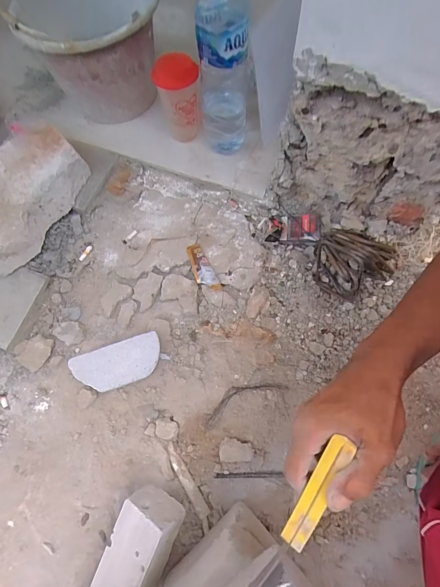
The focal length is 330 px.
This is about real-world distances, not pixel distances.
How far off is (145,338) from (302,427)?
1.164 ft

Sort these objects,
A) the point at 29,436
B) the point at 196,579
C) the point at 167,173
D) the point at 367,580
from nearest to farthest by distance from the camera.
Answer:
the point at 196,579 → the point at 367,580 → the point at 29,436 → the point at 167,173

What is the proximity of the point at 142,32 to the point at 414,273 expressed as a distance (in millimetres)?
633

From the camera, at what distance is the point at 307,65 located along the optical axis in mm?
400

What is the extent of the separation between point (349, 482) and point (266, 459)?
315 millimetres

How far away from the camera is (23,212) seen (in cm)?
58.2

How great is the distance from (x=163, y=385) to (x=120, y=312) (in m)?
0.160

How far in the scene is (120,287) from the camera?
2.088 ft

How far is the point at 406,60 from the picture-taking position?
0.322 meters

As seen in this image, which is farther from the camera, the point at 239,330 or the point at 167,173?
the point at 167,173

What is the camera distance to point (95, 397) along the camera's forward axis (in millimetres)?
579

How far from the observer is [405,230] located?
59.9cm

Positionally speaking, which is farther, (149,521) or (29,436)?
(29,436)

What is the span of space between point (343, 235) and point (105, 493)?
0.574 metres

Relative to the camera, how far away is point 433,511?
234mm

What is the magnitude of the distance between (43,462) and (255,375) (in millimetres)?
389

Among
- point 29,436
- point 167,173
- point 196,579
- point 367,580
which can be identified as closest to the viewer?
point 196,579

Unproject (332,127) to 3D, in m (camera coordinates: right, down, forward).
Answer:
(0.162, -0.238, 0.475)

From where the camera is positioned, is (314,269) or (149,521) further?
(314,269)

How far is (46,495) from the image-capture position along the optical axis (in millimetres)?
549

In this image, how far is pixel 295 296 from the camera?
1.940 feet

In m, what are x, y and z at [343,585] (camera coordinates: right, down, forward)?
(0.186, 0.440, 0.497)

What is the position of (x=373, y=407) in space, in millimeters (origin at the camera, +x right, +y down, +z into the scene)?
(130, 96, 279)
